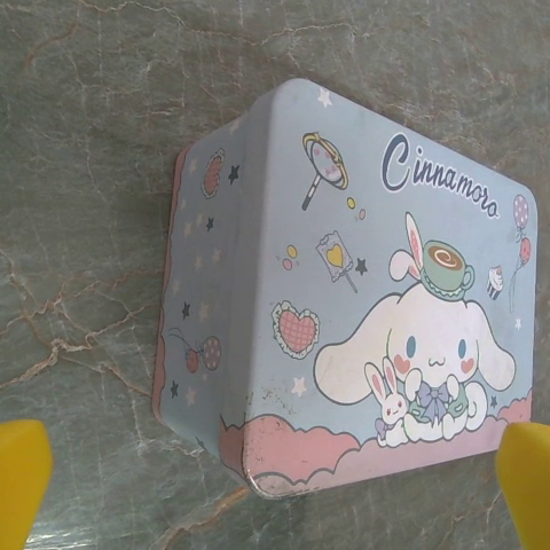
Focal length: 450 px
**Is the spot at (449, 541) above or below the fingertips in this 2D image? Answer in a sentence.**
In the 2D image, the spot at (449, 541) is below the fingertips.

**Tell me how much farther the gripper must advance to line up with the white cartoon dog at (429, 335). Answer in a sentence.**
The forward distance from the fingertips along the gripper's axis to the white cartoon dog at (429, 335) is 8.0 centimeters.

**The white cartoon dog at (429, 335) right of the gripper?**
yes

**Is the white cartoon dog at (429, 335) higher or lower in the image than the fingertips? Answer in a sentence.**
The white cartoon dog at (429, 335) is higher in the image.

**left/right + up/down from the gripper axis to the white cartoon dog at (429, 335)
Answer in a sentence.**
To center the white cartoon dog at (429, 335) on the tool axis, the gripper moves 6.1 centimeters right and 2.6 centimeters down.

